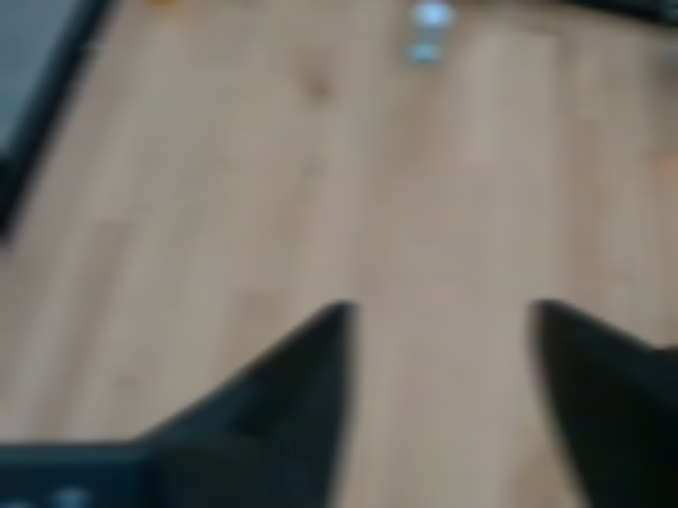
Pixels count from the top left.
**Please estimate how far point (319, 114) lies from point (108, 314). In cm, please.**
25.7 cm

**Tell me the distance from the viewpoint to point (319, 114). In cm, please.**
52.2 cm

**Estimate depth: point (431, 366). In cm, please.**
43.8 cm

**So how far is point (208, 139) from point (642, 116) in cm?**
45.6 cm

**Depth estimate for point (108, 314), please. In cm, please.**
44.2 cm

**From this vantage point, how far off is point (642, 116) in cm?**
54.8 cm

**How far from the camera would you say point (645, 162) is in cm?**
52.5 cm

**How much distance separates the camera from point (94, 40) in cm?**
54.1 cm

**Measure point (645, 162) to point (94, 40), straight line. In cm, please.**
57.0 cm

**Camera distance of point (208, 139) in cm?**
50.5 cm

